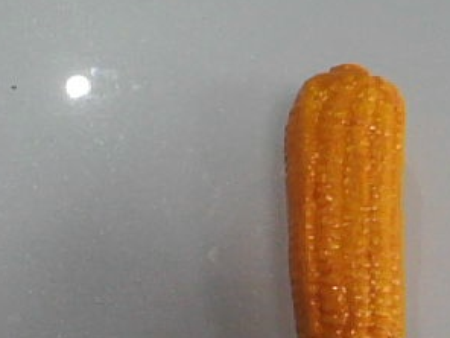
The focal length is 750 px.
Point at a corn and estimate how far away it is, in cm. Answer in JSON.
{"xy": [344, 130], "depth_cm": 28.8}
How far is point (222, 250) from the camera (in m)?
0.320
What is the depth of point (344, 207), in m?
0.277
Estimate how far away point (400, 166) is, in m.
0.288
